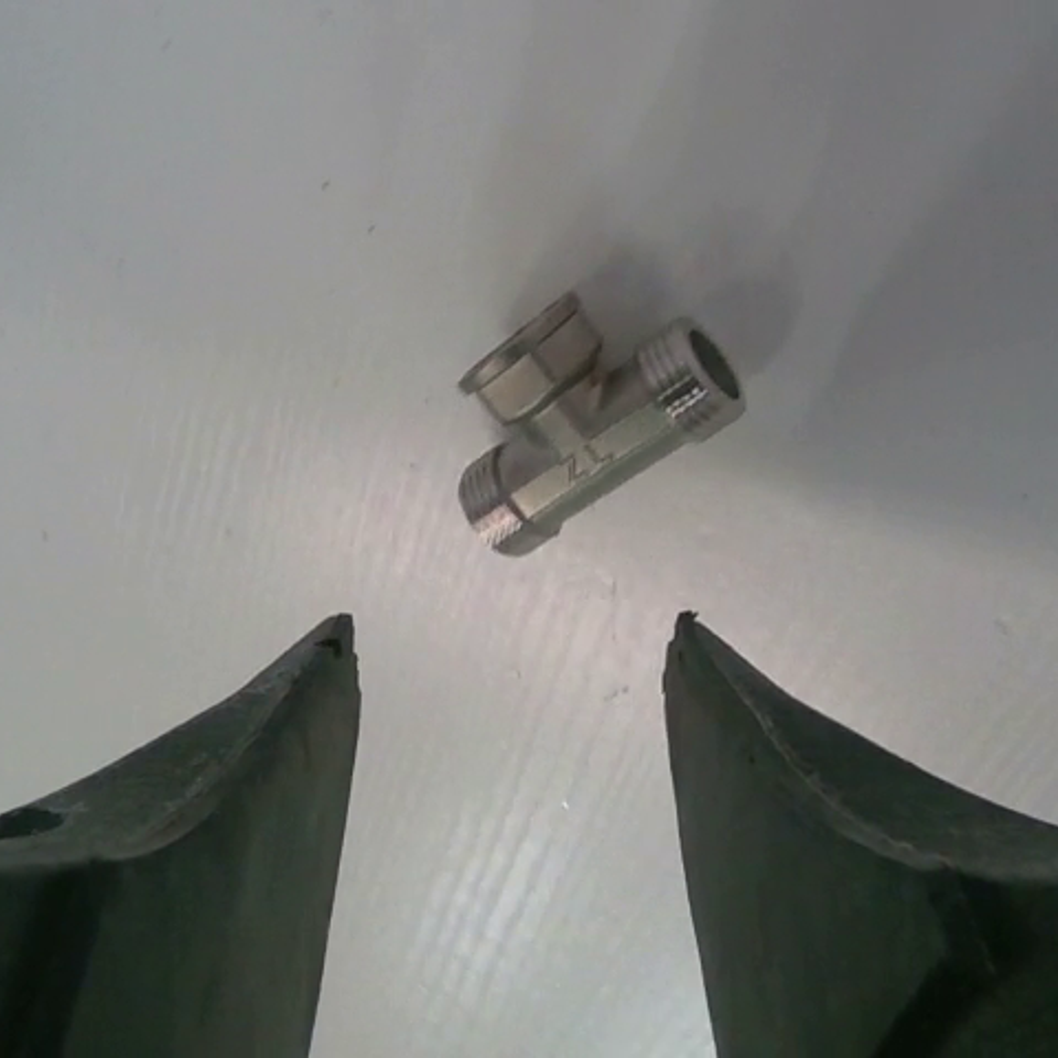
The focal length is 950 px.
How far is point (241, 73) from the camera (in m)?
0.182
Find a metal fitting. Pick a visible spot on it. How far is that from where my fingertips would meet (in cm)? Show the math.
Where the fingertips would meet: pixel (513, 637), depth ≈ 14.9 cm
Metal fitting: pixel (596, 419), depth ≈ 16.4 cm
Ahead = object depth − fingertip depth = 16.4 − 14.9 = 1.5 cm
Right of the fingertips ≈ 1.4 cm
Down from the fingertips ≈ -3.6 cm
Distance = √(ahead² + right² + down²) = √(1.5² + 1.4² + (-3.6)²) = 4.1 cm
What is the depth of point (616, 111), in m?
0.160
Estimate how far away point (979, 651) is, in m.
0.167
